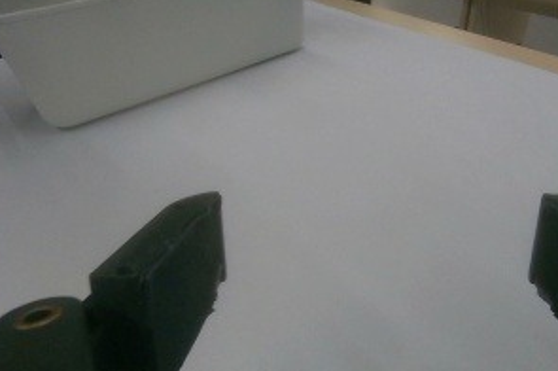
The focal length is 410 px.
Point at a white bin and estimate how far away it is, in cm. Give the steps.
Location: (156, 25)
Edges: (5, 60), (302, 12)
Span in the image = sqrt((302 - 5)**2 + (60 - 12)**2) = 301 px
Actual span ~ 27.2 cm
Depth = focal length * actual span / span in the image = 410 * 27.2 / 301 = 37.0 cm
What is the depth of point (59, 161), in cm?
32.1
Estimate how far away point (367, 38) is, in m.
0.49
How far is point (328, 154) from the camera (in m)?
0.31
